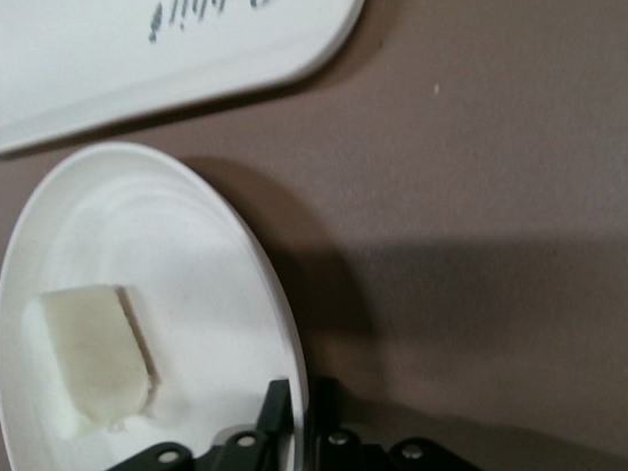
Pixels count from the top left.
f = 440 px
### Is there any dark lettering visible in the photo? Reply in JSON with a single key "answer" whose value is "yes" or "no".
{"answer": "yes"}

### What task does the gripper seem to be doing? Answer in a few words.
Gripping a plate by its rim

### the depth at the point at (225, 6)? Tell me briefly.
Depth: 18.0 cm.

### Tell me how much more distant the pale block near (89, 356) is than the point at (540, 124). Tell me briefly.
5.7 cm behind.

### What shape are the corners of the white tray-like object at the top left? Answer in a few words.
Rounded

### Between the point at (571, 105) and the spot near (290, 358), what's closest to the camera? Tell me briefly.
Closer: the point at (571, 105)

